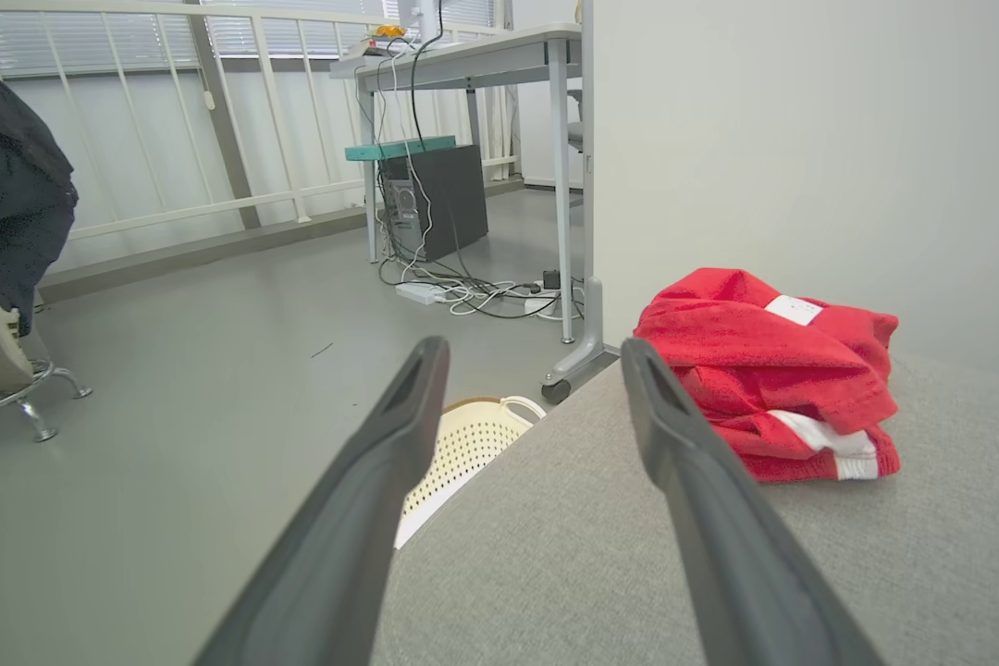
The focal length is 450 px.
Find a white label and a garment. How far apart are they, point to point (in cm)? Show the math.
White label: pixel (798, 311), depth ≈ 29.0 cm
Garment: pixel (778, 362), depth ≈ 26.2 cm
Difference in the image plane ≈ 4.1 cm
Depth difference = 29.0 - 26.2 = 2.8 cm
Distance = √(difference in the image plane² + depth difference²) = √(4.1² + 2.8²) = 5.0 cm
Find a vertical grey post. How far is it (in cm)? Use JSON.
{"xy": [228, 140], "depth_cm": 211.3}
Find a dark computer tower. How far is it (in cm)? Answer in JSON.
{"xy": [450, 174], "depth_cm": 192.0}
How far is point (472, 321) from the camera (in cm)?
143.2
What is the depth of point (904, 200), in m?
0.61
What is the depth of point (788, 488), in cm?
28.5
